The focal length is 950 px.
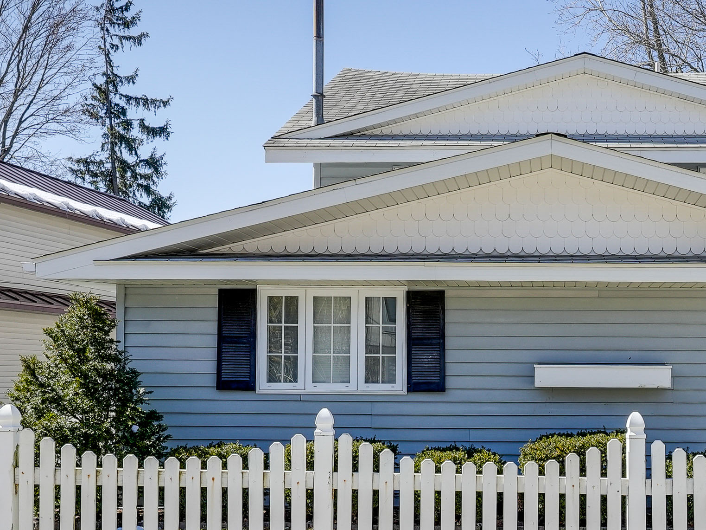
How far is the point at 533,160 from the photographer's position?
35.5 ft

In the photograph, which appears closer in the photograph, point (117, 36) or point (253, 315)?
point (253, 315)

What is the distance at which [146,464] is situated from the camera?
657cm

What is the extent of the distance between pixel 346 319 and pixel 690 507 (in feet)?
14.9

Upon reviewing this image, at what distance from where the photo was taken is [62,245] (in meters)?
23.6

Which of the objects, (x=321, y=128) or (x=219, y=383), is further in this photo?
(x=321, y=128)

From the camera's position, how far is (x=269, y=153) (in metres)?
15.2

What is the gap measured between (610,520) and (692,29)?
75.9 feet

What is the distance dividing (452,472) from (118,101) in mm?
38331

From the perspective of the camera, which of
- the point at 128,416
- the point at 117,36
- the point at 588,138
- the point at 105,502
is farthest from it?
the point at 117,36

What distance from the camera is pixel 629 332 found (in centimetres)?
1076

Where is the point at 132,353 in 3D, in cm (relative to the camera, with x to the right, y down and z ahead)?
(-250, 107, 1173)

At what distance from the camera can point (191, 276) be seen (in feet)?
36.4

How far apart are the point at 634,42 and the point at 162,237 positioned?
18805mm

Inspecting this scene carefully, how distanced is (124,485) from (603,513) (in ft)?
19.3

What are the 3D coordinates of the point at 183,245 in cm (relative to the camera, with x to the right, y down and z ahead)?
(-185, -19, 1138)

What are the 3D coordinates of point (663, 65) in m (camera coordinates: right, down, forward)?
(8.70, -5.62, 25.96)

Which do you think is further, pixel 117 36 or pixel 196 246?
pixel 117 36

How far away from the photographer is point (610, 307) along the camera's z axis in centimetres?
1083

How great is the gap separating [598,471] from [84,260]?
7158 mm

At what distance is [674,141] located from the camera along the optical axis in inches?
564

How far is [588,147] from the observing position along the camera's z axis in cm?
1056

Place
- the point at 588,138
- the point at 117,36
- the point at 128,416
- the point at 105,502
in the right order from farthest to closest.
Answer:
1. the point at 117,36
2. the point at 588,138
3. the point at 128,416
4. the point at 105,502
